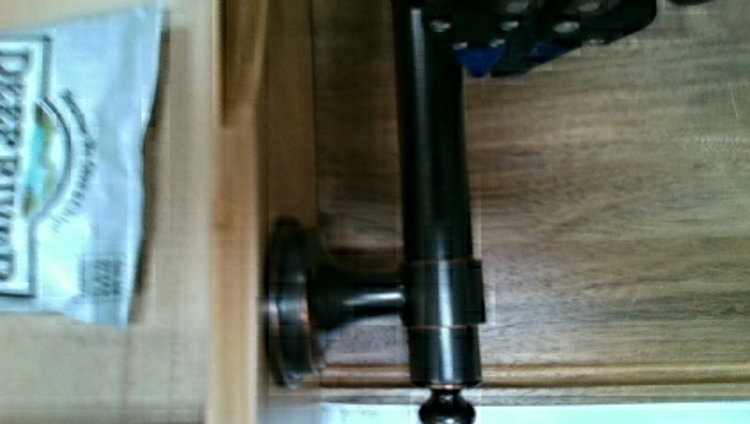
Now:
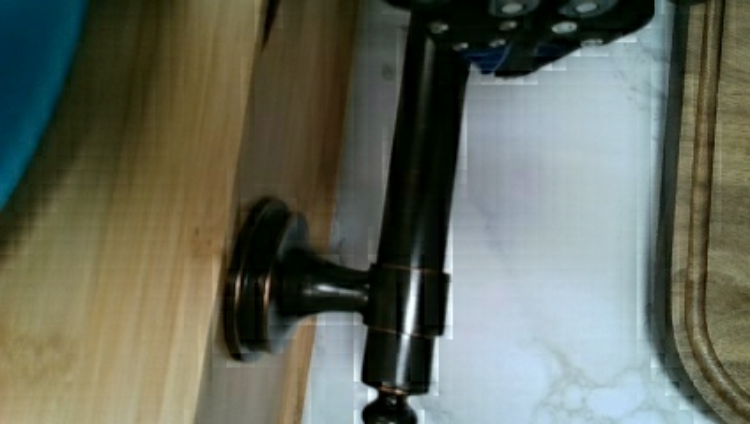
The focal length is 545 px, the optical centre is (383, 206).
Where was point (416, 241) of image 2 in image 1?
moved
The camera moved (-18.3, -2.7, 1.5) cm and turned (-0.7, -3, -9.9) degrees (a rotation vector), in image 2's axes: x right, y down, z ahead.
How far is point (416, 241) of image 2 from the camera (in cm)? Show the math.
Match in image 1: it moved, so can't triangulate
Depth ≈ 14.0 cm
